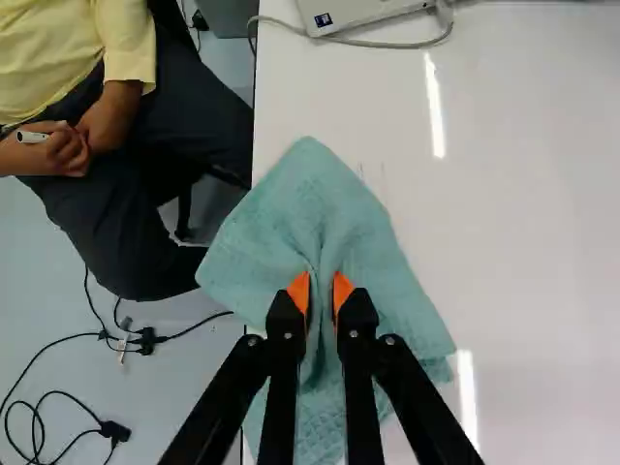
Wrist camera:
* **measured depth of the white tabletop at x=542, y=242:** 214mm
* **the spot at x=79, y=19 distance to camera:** 392mm
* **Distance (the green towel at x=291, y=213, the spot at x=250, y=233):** 42mm
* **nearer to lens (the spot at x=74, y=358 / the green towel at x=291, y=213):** The green towel at x=291, y=213
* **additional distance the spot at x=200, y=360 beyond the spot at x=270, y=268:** 758mm
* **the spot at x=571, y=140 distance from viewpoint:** 233mm
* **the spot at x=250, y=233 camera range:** 214mm
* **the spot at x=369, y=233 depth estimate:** 207mm
